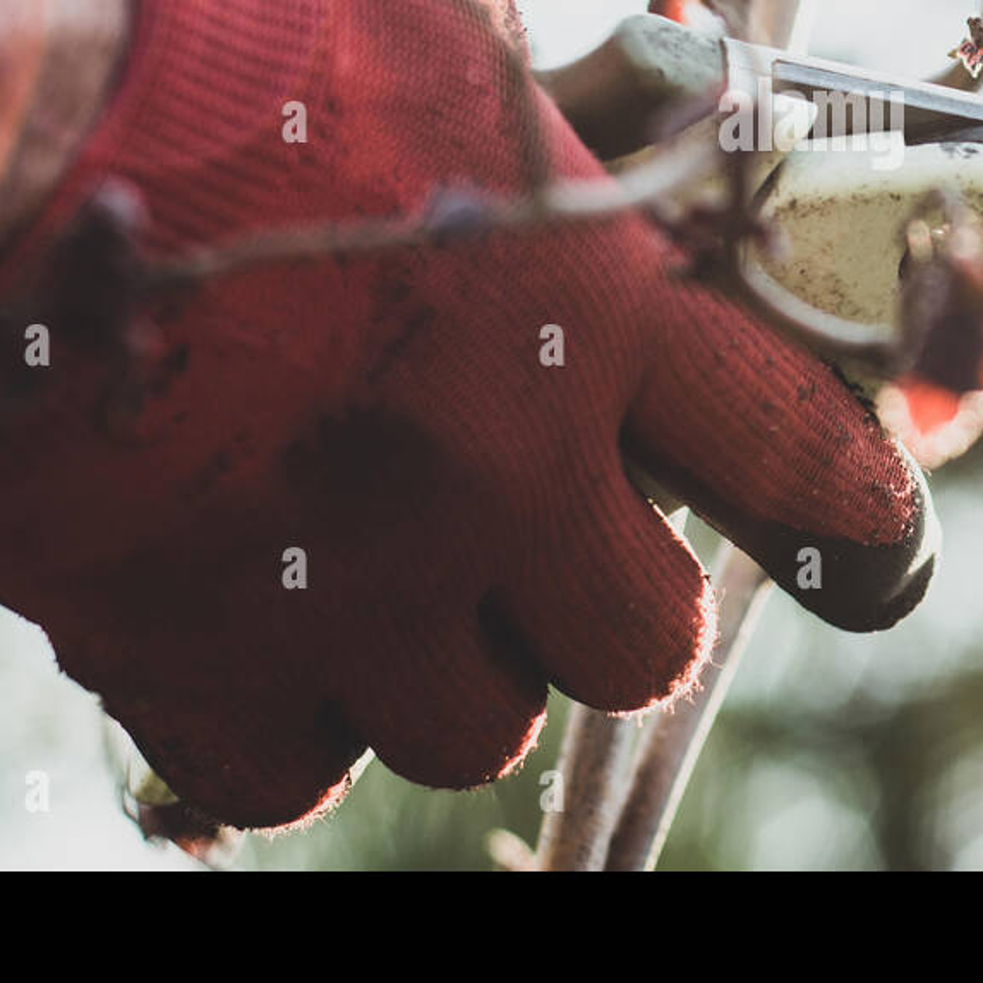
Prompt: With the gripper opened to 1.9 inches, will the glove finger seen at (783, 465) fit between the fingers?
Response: yes

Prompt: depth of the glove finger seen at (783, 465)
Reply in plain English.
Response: Somewhere near 12.1 inches.

